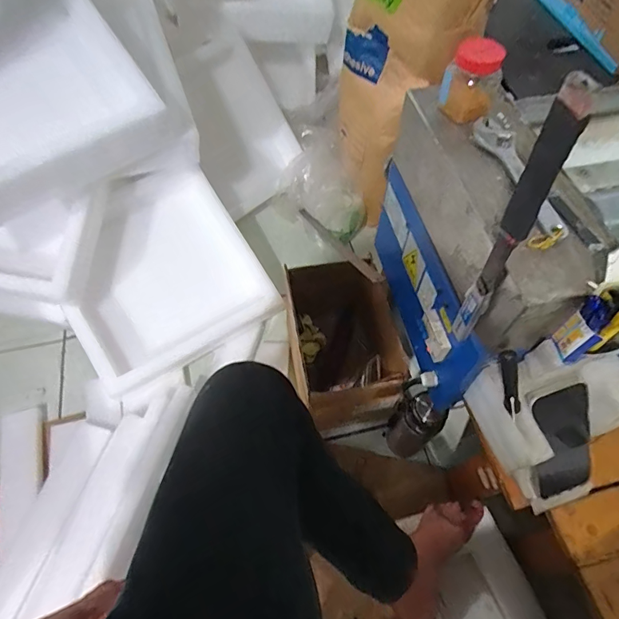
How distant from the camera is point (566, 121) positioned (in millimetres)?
305

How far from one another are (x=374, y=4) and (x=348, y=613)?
1224 millimetres

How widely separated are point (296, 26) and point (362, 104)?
1.285 feet

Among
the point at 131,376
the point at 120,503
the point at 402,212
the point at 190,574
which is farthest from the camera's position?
the point at 131,376

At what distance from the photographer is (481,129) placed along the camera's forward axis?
0.519 m

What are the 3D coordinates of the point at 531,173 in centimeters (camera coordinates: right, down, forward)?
(18.2, -11.1, 35.1)

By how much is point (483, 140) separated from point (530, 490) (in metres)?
0.462

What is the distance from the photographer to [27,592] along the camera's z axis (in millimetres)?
747

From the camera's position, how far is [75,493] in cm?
84.9

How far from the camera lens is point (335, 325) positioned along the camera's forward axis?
109.9cm

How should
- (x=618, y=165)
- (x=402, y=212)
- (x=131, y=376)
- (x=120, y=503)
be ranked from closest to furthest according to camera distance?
(x=618, y=165), (x=402, y=212), (x=120, y=503), (x=131, y=376)

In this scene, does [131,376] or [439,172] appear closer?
[439,172]

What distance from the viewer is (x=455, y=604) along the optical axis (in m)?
0.744

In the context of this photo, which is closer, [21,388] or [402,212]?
[402,212]

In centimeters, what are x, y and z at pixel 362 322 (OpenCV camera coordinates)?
(13.3, 3.2, 108.3)

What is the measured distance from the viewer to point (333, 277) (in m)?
0.981

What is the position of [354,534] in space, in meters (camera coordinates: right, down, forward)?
(0.068, 0.336, 0.643)

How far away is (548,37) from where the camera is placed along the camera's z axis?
117.8cm

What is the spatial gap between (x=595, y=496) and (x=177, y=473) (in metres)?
0.571

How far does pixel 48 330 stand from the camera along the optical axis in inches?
43.17

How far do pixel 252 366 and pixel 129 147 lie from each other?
0.451 metres

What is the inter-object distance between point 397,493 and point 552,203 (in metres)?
0.664

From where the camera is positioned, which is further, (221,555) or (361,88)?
(361,88)
